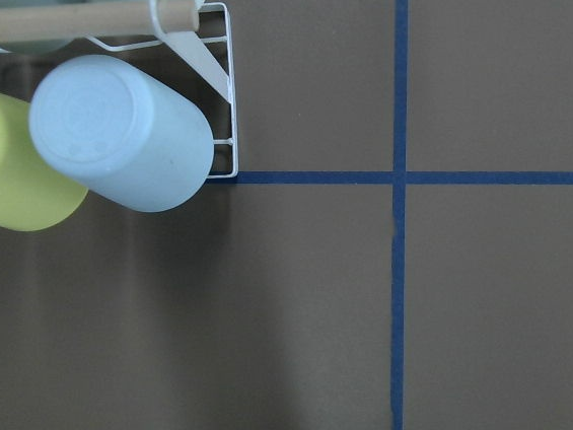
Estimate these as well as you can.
Width-wise, the pale blue IKEA cup at (110, 126) comes in at 58 millimetres.
Lengthwise, the pale blue IKEA cup at (110, 126) comes in at around 101 millimetres.
The depth at the pale blue IKEA cup at (110, 126) is 204 millimetres.
Measured in 3D, the distance from the pale blue IKEA cup at (110, 126) to the yellow cup at (21, 194) is 69 millimetres.
